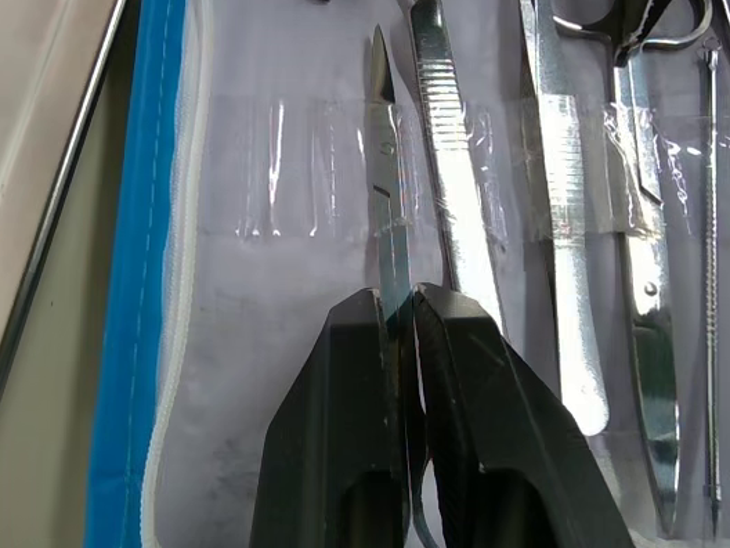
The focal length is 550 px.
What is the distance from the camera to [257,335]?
10.8 cm

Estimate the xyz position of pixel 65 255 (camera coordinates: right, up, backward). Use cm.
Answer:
(-6.8, 0.4, -12.1)

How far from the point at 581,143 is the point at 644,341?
0.04 meters

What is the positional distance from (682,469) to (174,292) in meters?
0.11

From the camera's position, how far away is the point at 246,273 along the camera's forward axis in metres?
0.11

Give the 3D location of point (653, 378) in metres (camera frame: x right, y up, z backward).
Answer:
(0.058, -0.021, -0.112)

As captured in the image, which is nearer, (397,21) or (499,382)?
(499,382)

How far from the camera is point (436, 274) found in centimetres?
11.5

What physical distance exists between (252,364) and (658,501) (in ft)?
0.27

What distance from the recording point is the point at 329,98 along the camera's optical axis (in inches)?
4.87

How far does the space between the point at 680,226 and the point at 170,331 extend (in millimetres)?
111

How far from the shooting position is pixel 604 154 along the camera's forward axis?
0.402 feet

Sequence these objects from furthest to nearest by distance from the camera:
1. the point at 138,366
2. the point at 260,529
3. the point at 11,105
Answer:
the point at 11,105 → the point at 138,366 → the point at 260,529

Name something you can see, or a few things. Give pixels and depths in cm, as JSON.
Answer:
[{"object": "slim pointed instrument", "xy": [387, 197], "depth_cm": 11.8}]

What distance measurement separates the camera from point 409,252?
0.376 feet

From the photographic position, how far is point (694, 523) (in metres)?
0.11

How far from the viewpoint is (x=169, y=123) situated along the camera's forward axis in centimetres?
11.6
